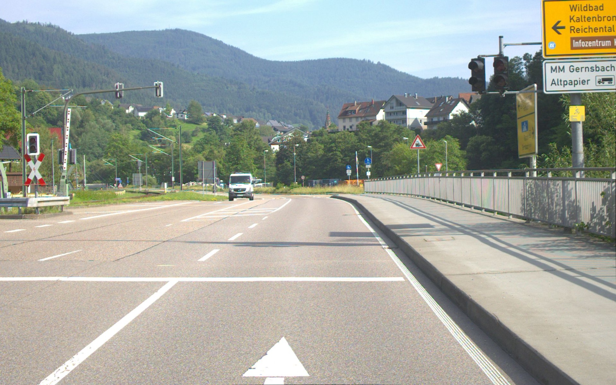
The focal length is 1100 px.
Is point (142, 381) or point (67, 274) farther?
point (67, 274)

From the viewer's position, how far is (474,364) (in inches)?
347

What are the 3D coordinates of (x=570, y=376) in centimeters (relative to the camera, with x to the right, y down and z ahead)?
(180, 127, 746)

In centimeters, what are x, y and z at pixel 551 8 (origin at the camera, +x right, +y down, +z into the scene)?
(452, -330, 2027)

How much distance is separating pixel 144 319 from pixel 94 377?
3306 mm

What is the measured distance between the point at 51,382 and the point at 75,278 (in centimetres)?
808

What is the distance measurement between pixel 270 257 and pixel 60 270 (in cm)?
403

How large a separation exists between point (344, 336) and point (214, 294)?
3887mm

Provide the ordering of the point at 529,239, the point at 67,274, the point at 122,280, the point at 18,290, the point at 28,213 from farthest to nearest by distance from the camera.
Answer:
the point at 28,213 → the point at 529,239 → the point at 67,274 → the point at 122,280 → the point at 18,290

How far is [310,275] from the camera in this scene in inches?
643

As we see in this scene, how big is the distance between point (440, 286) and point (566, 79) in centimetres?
696

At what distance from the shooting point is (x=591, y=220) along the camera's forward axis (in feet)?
64.0

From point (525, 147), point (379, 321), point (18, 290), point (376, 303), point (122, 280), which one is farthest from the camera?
point (525, 147)

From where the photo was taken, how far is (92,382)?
8022 millimetres

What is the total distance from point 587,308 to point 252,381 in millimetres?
4045

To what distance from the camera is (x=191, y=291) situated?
14280 millimetres

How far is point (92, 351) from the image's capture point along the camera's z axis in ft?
31.0

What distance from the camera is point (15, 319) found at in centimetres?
1158

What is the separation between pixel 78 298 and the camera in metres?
13.4

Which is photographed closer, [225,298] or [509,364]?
[509,364]

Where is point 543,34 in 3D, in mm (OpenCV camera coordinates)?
(4366, -2819, 20204)

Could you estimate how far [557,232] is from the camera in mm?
21122

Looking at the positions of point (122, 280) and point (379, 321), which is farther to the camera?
point (122, 280)
